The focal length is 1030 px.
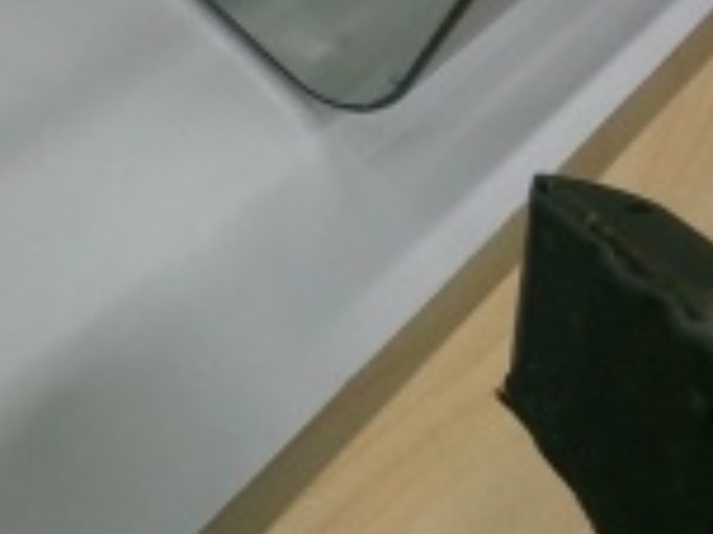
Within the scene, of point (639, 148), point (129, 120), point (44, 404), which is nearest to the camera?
point (44, 404)

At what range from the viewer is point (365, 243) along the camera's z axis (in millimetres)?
154

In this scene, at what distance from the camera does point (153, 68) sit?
154 mm

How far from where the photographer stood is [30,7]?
0.151m

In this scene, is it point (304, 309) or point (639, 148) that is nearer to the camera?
point (304, 309)

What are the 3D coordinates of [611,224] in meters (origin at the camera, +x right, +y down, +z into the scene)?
(0.019, -0.004, 0.084)

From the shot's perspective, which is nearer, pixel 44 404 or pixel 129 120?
pixel 44 404

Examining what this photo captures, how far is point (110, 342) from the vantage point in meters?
0.134

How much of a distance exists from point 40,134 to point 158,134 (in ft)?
0.058

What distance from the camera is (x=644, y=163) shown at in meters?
0.206

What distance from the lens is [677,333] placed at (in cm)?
7.1

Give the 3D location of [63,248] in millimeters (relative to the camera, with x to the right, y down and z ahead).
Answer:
(-40, -2, 137)

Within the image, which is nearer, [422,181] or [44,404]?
[44,404]

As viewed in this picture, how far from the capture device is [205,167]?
15.0 cm

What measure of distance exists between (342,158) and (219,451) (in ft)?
0.165

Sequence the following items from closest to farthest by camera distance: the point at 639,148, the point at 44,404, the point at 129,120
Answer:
1. the point at 44,404
2. the point at 129,120
3. the point at 639,148

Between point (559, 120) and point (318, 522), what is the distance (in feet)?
0.248

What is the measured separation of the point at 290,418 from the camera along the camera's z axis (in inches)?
5.45

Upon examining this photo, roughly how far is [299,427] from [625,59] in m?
0.093

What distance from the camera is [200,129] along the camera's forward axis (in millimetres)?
152

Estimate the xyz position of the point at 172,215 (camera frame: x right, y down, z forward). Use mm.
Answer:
(-26, -7, 145)
